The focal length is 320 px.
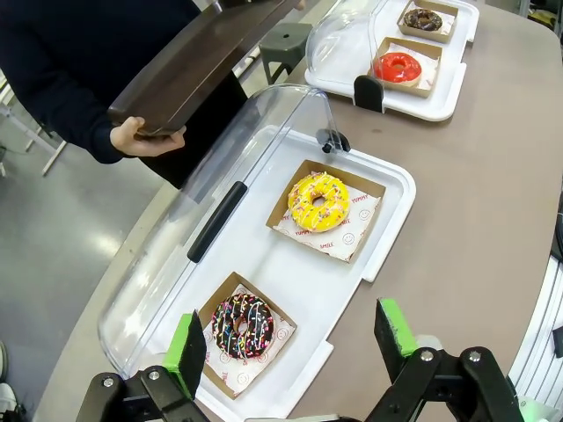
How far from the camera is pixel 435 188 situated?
0.463 m

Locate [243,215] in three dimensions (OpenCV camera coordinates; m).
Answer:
(-0.063, 0.001, 0.534)

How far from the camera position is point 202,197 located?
0.350 m

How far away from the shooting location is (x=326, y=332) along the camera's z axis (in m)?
0.403

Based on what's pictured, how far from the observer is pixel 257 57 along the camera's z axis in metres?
2.029

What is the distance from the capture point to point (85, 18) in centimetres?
43.9

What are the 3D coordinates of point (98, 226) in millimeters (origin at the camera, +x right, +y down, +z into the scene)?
(-1249, 78, 1939)

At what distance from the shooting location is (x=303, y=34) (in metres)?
1.505

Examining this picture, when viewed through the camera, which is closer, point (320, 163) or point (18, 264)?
point (320, 163)

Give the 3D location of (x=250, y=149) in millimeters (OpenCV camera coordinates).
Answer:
(-35, -76, 358)

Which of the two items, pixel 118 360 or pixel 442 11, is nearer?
pixel 118 360

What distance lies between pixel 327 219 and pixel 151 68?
45.5 cm

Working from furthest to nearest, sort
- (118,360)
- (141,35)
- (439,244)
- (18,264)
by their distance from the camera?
(18,264) > (141,35) > (439,244) > (118,360)

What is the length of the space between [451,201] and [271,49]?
4.612 ft

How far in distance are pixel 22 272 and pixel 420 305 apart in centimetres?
289.7

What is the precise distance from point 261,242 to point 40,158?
11.023 feet

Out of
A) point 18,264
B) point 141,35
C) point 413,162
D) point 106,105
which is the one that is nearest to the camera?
point 413,162

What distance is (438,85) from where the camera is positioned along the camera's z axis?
52.6 centimetres

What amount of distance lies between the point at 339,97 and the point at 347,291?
0.374m

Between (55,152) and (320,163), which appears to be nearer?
(320,163)

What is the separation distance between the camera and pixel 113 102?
0.593 m

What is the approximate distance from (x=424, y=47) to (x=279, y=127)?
1.440 ft

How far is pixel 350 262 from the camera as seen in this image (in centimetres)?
43.4
